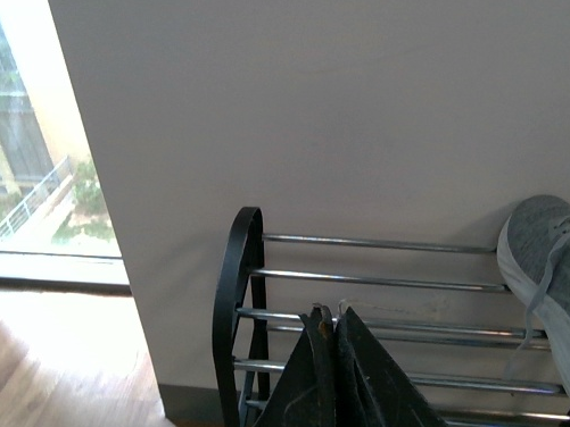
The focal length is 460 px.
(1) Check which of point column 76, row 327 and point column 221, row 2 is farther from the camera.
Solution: Point column 76, row 327
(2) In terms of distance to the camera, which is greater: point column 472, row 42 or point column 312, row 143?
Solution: Point column 312, row 143
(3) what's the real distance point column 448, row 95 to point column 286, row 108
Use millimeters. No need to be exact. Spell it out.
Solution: One hundred fifty-nine millimetres
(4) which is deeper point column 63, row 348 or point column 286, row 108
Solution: Point column 63, row 348
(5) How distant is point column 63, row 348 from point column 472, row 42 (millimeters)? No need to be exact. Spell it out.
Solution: One thousand forty-three millimetres
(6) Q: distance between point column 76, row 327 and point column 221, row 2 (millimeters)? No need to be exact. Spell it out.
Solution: Nine hundred forty-nine millimetres
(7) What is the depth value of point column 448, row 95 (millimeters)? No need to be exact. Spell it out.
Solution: Four hundred thirty-seven millimetres
